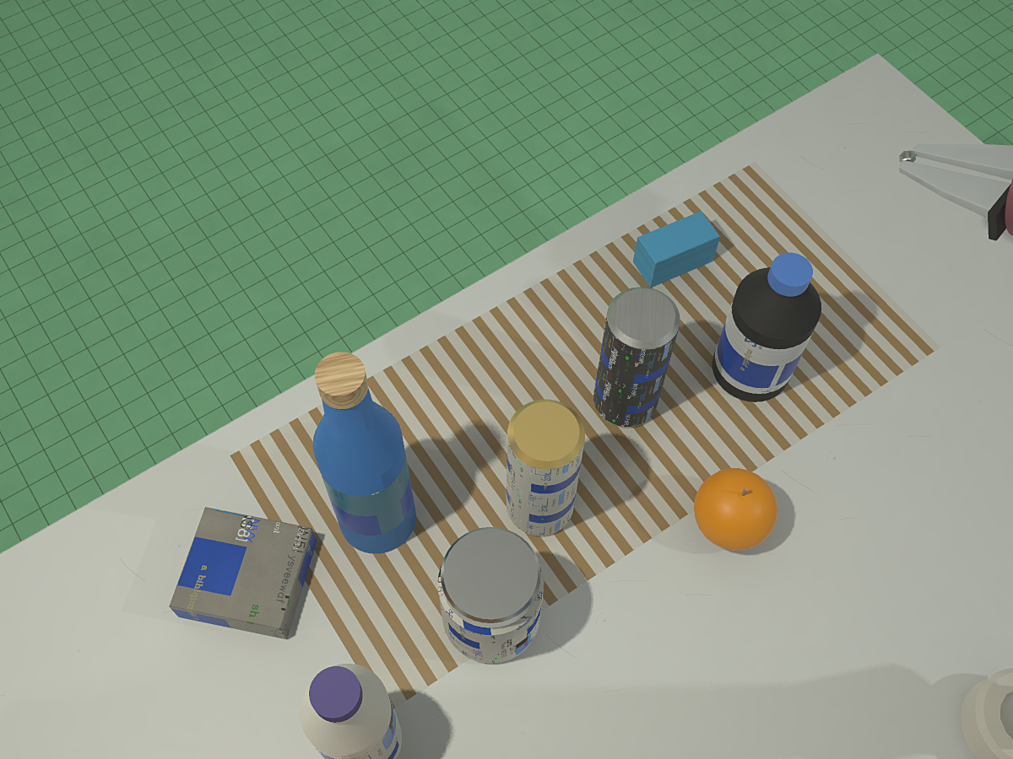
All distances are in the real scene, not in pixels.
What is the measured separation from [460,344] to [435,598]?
223 mm

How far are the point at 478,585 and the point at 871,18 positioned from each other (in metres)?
1.693

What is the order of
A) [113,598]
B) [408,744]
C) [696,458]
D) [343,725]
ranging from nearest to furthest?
1. [343,725]
2. [408,744]
3. [113,598]
4. [696,458]

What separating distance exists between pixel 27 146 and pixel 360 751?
1539 millimetres

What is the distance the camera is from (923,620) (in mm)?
806

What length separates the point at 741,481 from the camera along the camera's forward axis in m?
0.798

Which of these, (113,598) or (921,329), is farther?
(921,329)

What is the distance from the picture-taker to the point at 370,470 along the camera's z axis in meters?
0.702

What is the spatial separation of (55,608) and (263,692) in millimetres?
174

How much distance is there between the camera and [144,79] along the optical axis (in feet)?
6.337

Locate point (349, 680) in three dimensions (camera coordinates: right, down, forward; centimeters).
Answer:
(-9.3, 17.7, 63.3)

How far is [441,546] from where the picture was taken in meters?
0.830

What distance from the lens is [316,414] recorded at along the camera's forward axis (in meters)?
0.885

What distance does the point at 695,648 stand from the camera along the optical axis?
79.4 centimetres

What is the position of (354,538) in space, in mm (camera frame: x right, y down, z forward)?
(-114, 119, 807)

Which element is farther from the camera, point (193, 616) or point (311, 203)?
point (311, 203)

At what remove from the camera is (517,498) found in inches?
30.89
